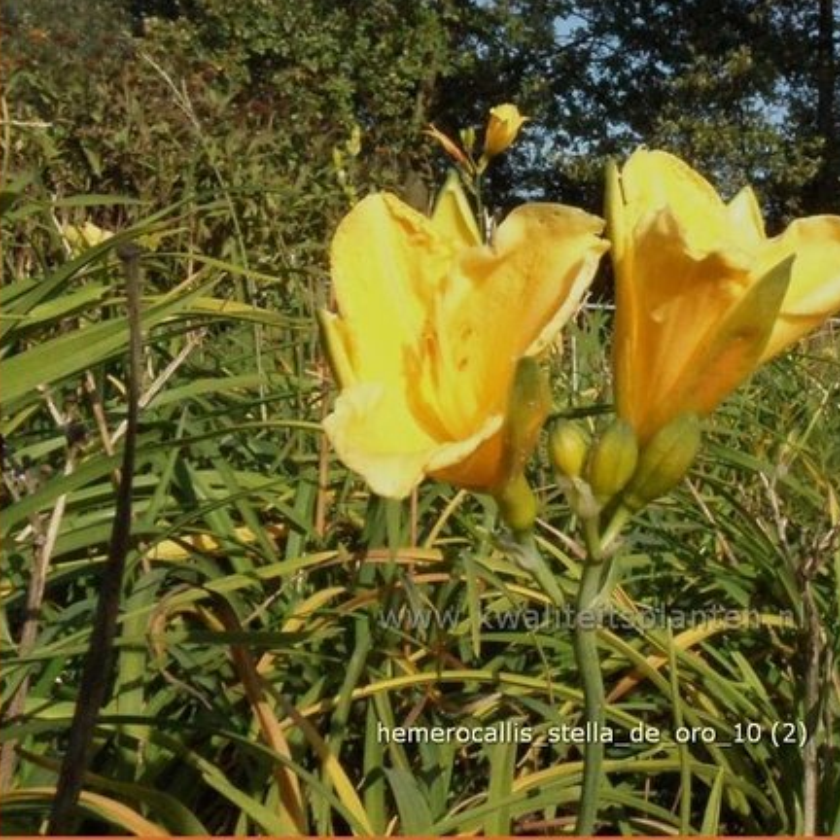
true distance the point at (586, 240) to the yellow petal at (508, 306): 0.022 meters
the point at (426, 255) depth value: 0.404 meters
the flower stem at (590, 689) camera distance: 0.380 meters
